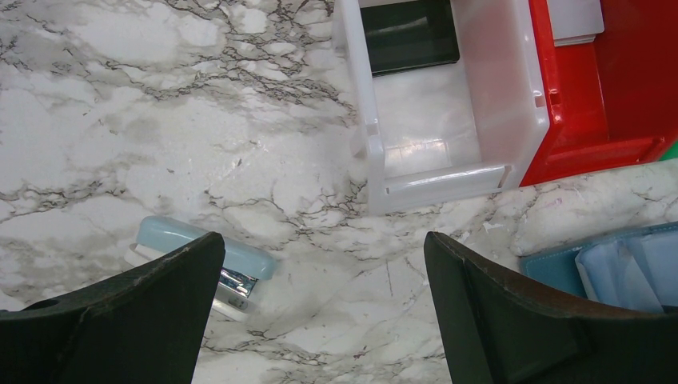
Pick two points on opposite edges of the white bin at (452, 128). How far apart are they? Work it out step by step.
Physical size ≈ 12.0 cm
Opposite edges: (358, 107), (541, 77)
Apparent size = sqrt((541 - 358)^2 + (107 - 77)^2) = 185 px
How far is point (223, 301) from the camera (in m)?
0.26
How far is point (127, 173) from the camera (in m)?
0.28
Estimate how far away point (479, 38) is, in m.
0.27
